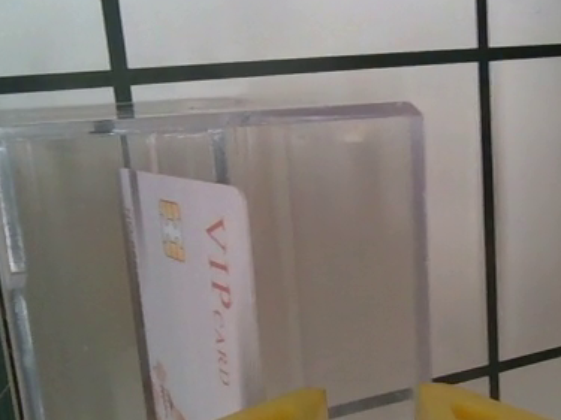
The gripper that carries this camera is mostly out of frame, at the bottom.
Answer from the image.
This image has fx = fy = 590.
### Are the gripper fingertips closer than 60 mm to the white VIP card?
Yes

